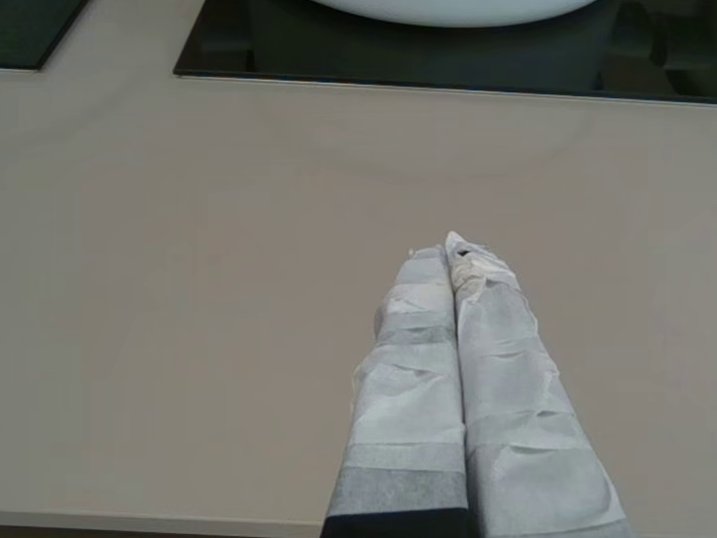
**Find the depth of the surface at column 633, row 35.
[A] 271 millimeters [B] 426 millimeters**
B

**Estimate depth: the surface at column 581, row 316.
[A] 133 millimeters [B] 286 millimeters**
B

**is the camera less than 210 millimeters away from the surface at column 589, row 377
[A] No [B] Yes**
A

**Compare the depth of the surface at column 582, row 367 and the surface at column 466, row 138; which is closer to the camera?
[A] the surface at column 466, row 138 [B] the surface at column 582, row 367**
B

**From the camera, how far is the surface at column 106, row 534?
[A] 484 millimeters [B] 234 millimeters**
B

**At what distance from the camera does the surface at column 208, row 341 appear?
[A] 61 millimeters [B] 101 millimeters [C] 169 millimeters [D] 283 millimeters**
D

